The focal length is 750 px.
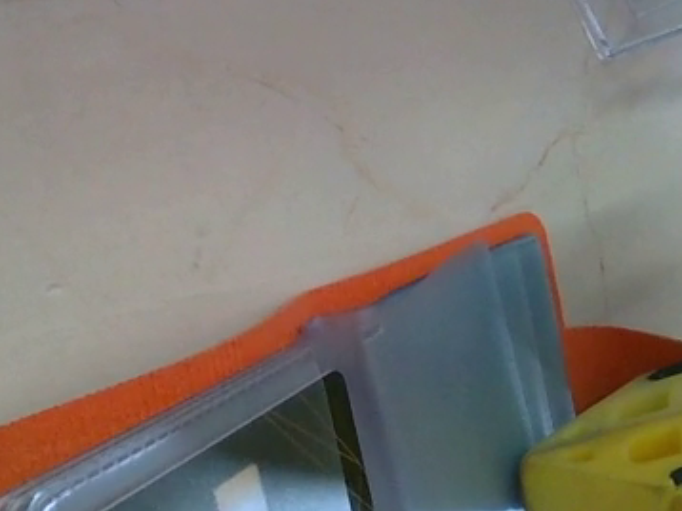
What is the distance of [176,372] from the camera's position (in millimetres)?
115

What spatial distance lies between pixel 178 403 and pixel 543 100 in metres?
0.118

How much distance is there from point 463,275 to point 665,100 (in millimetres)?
105

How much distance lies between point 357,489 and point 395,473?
1.1 centimetres

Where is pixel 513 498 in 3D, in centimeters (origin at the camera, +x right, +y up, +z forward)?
(3.6, -5.1, 16.0)

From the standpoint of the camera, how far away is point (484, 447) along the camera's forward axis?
15.4 centimetres

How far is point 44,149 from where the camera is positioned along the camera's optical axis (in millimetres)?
105

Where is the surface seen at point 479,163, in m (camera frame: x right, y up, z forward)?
(0.030, 0.020, 0.167)

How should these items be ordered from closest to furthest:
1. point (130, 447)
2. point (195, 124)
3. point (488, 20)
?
1. point (130, 447)
2. point (195, 124)
3. point (488, 20)

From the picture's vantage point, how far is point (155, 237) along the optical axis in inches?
4.56

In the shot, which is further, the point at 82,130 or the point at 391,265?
the point at 391,265

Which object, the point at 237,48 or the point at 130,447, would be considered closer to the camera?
the point at 130,447

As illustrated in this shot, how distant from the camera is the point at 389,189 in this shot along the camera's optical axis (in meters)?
0.149

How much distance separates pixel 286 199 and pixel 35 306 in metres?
0.048

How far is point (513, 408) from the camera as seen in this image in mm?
162

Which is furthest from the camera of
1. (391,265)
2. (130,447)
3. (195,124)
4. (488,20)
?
(488,20)

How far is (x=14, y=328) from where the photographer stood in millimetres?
101

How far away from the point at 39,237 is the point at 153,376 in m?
0.027

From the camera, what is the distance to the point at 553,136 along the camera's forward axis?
18.5 cm

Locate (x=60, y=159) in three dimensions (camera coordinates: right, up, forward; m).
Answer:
(-0.041, 0.014, 0.106)

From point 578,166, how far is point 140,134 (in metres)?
0.118

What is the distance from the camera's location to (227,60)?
0.414ft
